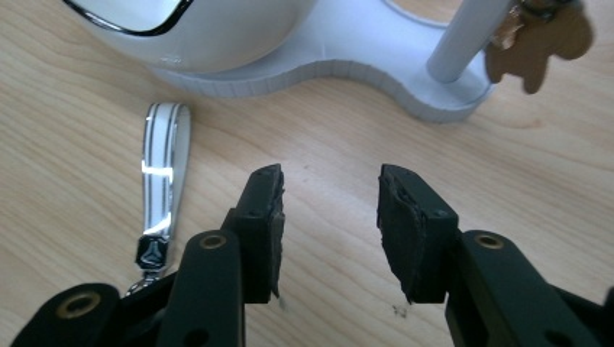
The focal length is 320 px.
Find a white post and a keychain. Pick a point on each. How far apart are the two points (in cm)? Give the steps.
White post: at (480, 15), depth ~ 13.6 cm
Keychain: at (545, 31), depth ~ 13.1 cm
Difference in the image plane ~ 2.6 cm
Depth difference = 13.6 - 13.1 = 0.5 cm
Straight-line distance = sqrt(difference in the image plane**2 + depth difference**2) = sqrt(2.6**2 + 0.5**2) = 2.6 cm
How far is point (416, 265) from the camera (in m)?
0.07
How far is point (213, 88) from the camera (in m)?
0.18
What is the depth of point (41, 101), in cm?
19.3
